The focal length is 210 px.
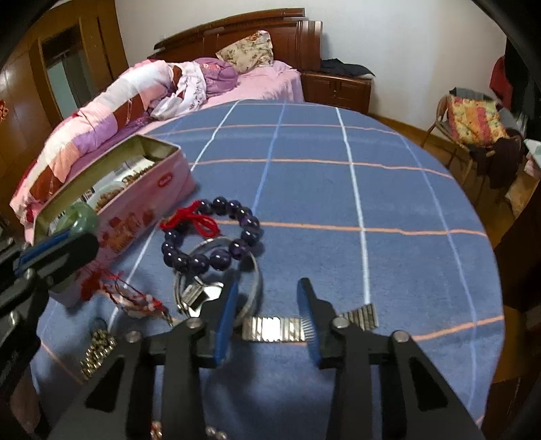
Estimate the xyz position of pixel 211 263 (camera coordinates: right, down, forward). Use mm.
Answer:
(-33, 20, 128)

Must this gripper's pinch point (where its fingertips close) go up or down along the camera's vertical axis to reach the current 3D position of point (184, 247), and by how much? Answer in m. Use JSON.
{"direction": "up", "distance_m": 0.023}

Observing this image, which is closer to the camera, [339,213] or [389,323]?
[389,323]

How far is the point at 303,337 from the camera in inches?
4.27

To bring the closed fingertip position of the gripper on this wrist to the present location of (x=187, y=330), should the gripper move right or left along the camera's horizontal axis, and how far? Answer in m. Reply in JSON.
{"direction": "left", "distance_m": 0.031}

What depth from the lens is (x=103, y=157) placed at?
8.28 inches

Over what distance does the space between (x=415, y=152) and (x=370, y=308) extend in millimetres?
224

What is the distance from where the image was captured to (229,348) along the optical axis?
4.29 inches

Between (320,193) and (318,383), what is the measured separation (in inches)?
5.92

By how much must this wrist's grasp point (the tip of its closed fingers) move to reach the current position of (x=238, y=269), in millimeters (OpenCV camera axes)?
(-19, -10, 13)

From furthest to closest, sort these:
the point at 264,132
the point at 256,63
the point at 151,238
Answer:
the point at 256,63, the point at 264,132, the point at 151,238

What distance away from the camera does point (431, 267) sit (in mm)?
118

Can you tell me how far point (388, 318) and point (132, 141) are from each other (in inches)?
13.84

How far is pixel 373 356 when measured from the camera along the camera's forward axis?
6.0 cm

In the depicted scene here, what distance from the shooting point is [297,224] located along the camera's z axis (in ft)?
0.532

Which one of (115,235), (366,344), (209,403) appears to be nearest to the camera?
(366,344)

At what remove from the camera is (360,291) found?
0.122m

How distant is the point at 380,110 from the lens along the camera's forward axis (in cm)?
142.2

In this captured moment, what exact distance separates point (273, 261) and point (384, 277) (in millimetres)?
80

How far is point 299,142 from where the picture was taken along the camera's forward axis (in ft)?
0.766

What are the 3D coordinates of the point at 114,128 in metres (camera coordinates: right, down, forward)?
(-0.660, -0.458, 0.659)

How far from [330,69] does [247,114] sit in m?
1.460

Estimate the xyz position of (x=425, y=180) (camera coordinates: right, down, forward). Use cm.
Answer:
(17.9, -5.7, 17.2)

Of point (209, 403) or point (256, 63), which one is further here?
point (256, 63)

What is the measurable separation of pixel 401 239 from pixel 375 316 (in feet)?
0.255

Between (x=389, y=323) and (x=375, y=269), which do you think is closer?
(x=389, y=323)

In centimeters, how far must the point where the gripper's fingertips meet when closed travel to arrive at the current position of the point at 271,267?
1.7
